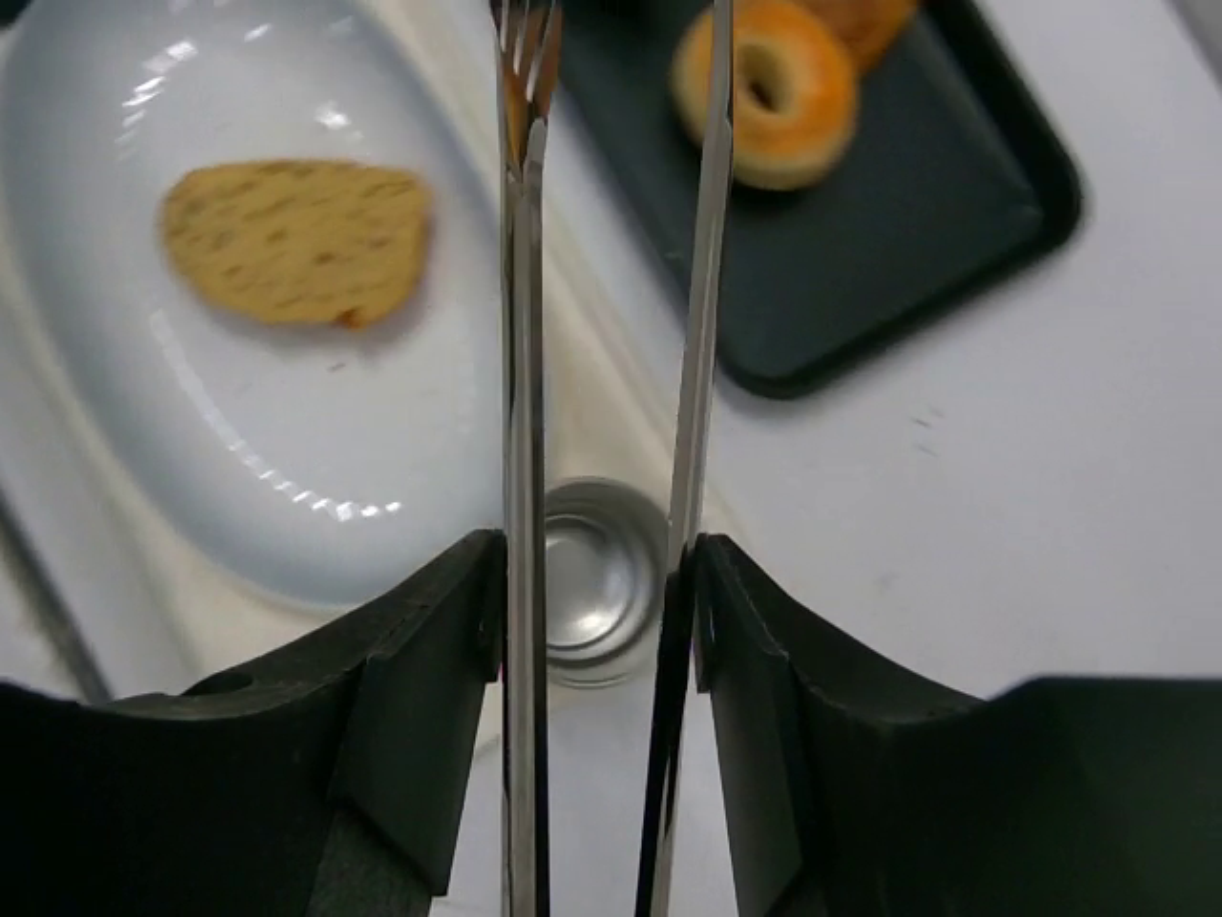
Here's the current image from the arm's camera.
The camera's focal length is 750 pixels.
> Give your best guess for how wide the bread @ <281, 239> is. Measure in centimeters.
The bread @ <281, 239>: about 7.4 centimeters.
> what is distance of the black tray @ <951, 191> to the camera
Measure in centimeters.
Roughly 41.8 centimeters.
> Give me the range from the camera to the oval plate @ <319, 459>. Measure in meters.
The oval plate @ <319, 459> sits about 0.338 meters away.
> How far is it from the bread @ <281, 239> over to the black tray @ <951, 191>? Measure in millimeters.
Somewhere around 351 millimeters.
